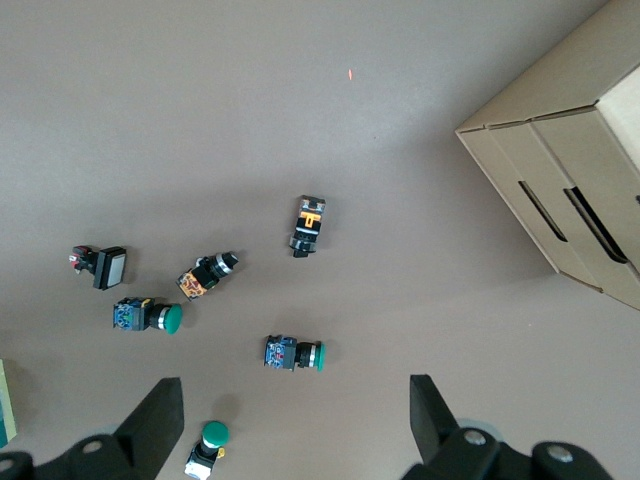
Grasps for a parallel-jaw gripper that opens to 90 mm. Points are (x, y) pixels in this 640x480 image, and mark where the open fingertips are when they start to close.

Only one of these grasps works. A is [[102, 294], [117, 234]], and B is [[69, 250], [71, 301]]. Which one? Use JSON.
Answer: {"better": "A", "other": "slips"}

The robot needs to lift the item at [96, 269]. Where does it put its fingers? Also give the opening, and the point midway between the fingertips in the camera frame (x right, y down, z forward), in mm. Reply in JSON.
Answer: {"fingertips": [[71, 245], [130, 275]], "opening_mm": 82, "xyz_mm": [-285, 24, 495]}

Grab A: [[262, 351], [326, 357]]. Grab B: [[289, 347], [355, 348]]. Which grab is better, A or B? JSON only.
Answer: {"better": "A", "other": "finger_hits_object"}

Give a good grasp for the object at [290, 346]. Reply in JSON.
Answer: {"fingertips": [[262, 343], [326, 358]]}

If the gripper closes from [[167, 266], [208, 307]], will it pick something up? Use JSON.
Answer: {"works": true}

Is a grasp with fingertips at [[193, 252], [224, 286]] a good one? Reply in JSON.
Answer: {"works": true}

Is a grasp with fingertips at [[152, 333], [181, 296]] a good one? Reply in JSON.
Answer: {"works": true}

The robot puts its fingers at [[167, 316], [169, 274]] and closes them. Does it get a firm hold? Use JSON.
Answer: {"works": false, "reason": "finger_hits_object"}

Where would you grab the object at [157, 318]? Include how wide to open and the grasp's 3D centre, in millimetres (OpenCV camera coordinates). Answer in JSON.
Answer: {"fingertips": [[150, 331], [152, 290]], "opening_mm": 58, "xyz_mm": [-227, 93, 511]}

